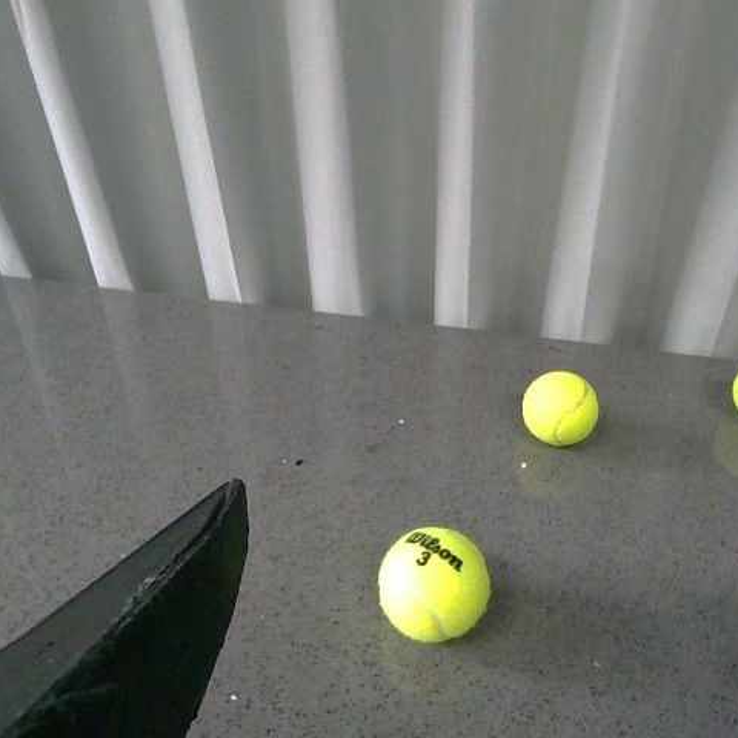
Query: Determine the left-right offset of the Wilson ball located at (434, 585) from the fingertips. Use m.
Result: 0.011 metres to the left
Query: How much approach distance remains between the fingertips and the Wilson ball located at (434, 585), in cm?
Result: ~16.7 centimetres
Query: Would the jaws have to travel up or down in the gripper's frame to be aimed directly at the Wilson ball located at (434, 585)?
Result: down
